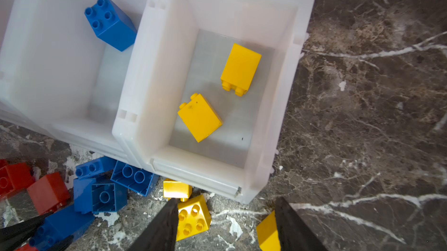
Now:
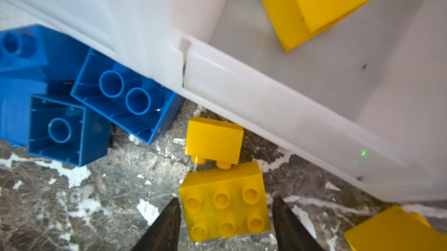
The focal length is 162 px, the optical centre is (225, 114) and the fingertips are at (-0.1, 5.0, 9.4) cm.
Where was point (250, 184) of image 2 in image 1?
[195, 206]
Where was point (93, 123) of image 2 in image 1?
[118, 190]
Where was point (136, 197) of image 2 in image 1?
[143, 225]
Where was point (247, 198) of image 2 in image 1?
[194, 213]
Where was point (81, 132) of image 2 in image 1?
[114, 194]
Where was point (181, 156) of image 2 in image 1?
[164, 198]
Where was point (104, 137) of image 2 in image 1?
[124, 197]
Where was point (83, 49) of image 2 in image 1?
[114, 161]
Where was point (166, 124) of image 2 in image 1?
[154, 183]
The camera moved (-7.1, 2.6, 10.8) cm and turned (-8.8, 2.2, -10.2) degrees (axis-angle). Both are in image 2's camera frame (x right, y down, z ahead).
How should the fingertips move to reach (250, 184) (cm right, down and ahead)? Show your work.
In image 1: (195, 206)
Lens distortion: small
With the camera's turn undone = (195, 206) rotated by (8.8, -2.2, 10.2) degrees = (178, 170)
Parallax in x = 178 - 250 = -72 px
Pixels from centre = 178 - 225 = -47 px
Depth = (focal length × move right - pixels from centre × move ahead) / parallax = (162 × (-7.1) - (-47) × 10.8) / (-72) = (-1150.2 - (-507.6)) / (-72) = -642.6 / (-72) = 8.9 cm
Right of the camera ≈ 1.4 cm
Down from the camera ≈ 3.6 cm
Offset = (right, down, depth) - fingertips = (1.4, 3.6, 8.9) - (-0.1, 5.0, 9.4) = (1.5, -1.4, -0.5) cm
Between the fingers? maybe
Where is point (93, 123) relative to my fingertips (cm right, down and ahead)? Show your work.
In image 1: (118, 190)
Lens distortion: small, but non-square pixels can throw off triangulation
Depth by eye ≈ 9.0 cm
Right of the camera = (x - centre x) × depth / focal length = (93 - 225) × 9.0 / 162 = -7.3 cm
Down from the camera = (y - centre y) × depth / focal length = (123 - 114) × 9.0 / 162 = 0.5 cm
Offset = (right, down, depth) - fingertips = (-7.3, 0.5, 9.0) - (-0.1, 5.0, 9.4) = (-7.2, -4.5, -0.4) cm
Between the fingers? no
